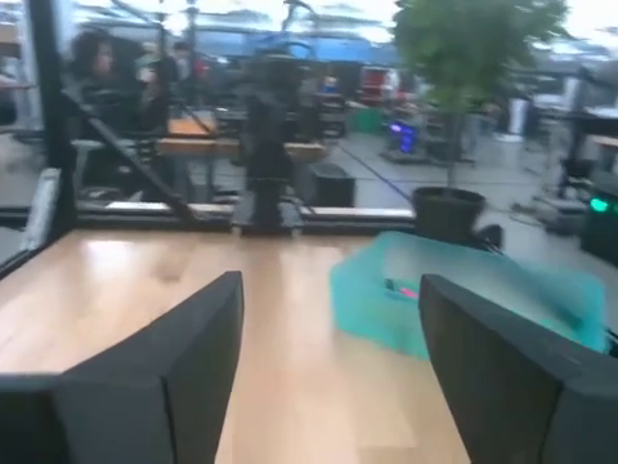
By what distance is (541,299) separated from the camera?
1.692 ft

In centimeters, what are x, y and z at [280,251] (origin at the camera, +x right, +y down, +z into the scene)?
(-4.9, 3.3, 69.9)

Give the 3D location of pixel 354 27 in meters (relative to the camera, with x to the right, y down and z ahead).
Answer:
(0.423, -1.898, 3.895)

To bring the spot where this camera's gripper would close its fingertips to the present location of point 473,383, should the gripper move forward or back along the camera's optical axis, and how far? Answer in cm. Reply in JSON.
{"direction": "back", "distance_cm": 2.6}

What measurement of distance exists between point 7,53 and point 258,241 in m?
4.585

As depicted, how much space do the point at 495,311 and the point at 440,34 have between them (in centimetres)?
59.0

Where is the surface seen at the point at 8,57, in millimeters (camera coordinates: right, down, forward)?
(-2916, -1693, 3916)

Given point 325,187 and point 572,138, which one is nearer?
point 325,187

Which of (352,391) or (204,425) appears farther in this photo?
(352,391)

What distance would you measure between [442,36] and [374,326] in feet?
1.336

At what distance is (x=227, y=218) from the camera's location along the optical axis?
30.24 inches

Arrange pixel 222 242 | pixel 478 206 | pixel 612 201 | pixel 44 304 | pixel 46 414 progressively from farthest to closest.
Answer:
pixel 612 201 > pixel 222 242 > pixel 478 206 > pixel 44 304 > pixel 46 414

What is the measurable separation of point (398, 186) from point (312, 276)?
3442mm

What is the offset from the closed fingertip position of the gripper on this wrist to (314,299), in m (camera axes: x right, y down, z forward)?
(0.001, 0.069, 0.434)

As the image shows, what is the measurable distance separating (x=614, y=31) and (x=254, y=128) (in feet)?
13.342

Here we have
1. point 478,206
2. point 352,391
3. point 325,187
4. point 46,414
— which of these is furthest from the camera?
point 325,187

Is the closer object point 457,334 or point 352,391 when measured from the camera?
point 457,334

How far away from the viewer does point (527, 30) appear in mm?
559

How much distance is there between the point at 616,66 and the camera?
3.426 metres

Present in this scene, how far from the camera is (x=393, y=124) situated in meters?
4.584

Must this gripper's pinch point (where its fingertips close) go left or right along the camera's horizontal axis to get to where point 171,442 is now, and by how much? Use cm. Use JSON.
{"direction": "left", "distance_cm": 2.7}

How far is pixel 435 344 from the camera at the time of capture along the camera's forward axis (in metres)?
0.098

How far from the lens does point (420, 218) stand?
2.272 ft

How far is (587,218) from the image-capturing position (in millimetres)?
3076

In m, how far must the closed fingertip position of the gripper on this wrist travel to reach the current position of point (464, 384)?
0.037

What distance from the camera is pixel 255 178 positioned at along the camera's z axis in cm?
72.0

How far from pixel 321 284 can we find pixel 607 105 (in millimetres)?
3984
